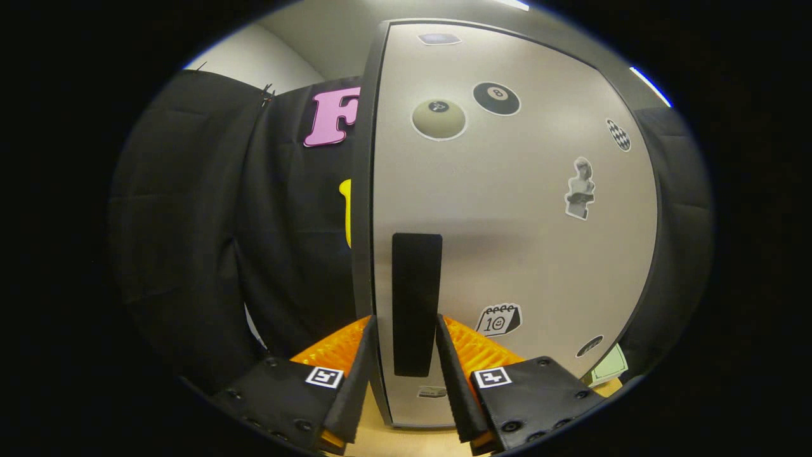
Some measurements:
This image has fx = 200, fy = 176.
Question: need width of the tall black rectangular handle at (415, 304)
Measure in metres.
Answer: approximately 0.034 m

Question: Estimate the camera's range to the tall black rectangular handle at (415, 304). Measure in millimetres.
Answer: approximately 141 mm

